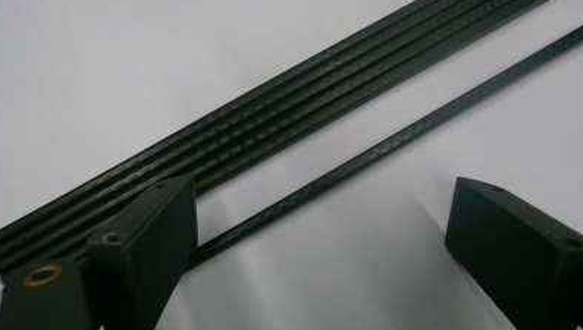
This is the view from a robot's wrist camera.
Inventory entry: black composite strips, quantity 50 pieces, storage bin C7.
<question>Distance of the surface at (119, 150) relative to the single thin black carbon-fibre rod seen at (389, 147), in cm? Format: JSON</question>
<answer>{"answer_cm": 9.9}</answer>
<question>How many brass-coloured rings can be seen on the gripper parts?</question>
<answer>One brass-coloured ring can be seen.</answer>
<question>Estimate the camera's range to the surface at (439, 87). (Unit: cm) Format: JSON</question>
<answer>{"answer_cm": 12.8}</answer>
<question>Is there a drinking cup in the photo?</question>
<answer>No, there is no drinking cup in view.</answer>
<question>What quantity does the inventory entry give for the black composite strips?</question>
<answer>50 pieces</answer>
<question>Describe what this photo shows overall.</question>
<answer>Long, thin black strips with a woven, carbon-fibre look lie diagonally across a pale, plain surface. Most are side by side in a group, with some space between the group and the strip nearest the lower right. Dark gripper parts come into view at the bottom left and the right.</answer>
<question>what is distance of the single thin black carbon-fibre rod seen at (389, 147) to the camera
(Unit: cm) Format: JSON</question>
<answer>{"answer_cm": 11.7}</answer>
